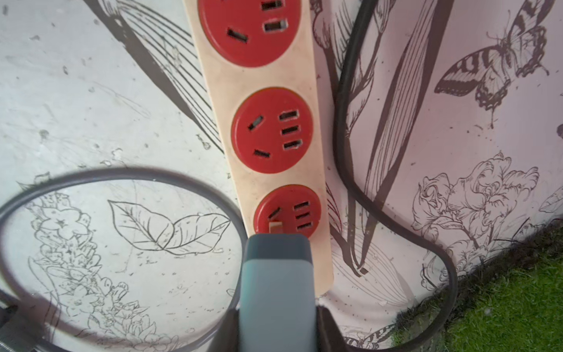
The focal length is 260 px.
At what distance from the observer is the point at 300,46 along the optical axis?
0.104m

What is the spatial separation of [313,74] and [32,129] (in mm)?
126

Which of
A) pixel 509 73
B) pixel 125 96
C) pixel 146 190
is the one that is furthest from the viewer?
pixel 509 73

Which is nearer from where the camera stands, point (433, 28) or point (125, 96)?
point (125, 96)

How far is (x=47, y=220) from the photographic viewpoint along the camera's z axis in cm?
13.2

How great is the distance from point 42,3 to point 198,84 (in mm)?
62

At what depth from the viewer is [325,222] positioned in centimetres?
14.6

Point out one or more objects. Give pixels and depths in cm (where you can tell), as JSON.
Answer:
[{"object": "thick black cord", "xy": [342, 116]}, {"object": "smooth teal adapter", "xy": [276, 301], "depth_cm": 8.7}]

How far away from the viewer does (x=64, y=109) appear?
0.375ft

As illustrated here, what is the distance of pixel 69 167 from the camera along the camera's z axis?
125mm

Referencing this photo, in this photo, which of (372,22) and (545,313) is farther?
(545,313)

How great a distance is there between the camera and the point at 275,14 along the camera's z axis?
0.311ft

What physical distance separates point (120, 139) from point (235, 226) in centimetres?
7.8

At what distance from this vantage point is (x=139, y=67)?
11.6 cm

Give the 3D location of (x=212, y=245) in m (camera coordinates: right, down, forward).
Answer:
(-0.044, 0.042, 0.167)

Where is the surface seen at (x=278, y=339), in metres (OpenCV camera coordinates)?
(-0.001, 0.046, 0.080)

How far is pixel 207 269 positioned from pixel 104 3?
14.4 cm

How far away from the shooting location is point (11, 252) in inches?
5.26
